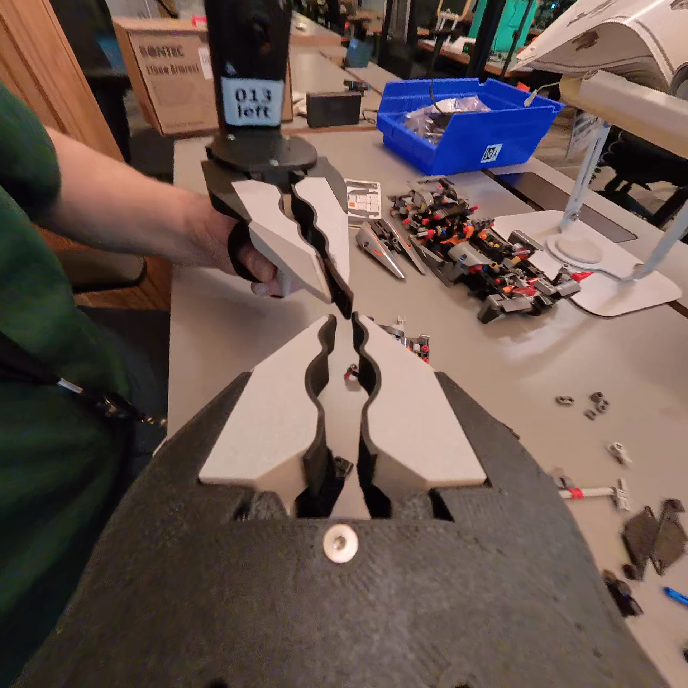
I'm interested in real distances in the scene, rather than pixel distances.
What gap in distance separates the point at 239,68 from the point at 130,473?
0.300 metres

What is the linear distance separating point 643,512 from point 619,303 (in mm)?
255

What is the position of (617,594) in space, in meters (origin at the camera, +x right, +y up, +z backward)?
(0.171, -0.157, -0.180)

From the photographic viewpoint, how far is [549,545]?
53mm

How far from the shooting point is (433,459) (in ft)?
0.222

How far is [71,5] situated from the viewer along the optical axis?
86.7 cm

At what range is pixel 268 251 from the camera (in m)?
0.163

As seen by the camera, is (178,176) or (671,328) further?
(178,176)

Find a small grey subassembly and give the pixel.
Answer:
(413, 342)

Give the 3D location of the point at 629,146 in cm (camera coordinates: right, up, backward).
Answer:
(168.0, 116.1, -169.9)

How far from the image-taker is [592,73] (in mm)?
330

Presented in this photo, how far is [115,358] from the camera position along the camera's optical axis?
10.46 inches

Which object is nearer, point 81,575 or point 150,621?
point 150,621

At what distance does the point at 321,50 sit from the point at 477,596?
195.9 cm

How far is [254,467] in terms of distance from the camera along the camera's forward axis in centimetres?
6.5

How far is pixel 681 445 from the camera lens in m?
0.250

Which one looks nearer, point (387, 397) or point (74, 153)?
point (387, 397)

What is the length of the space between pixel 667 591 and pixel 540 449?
10.0 cm
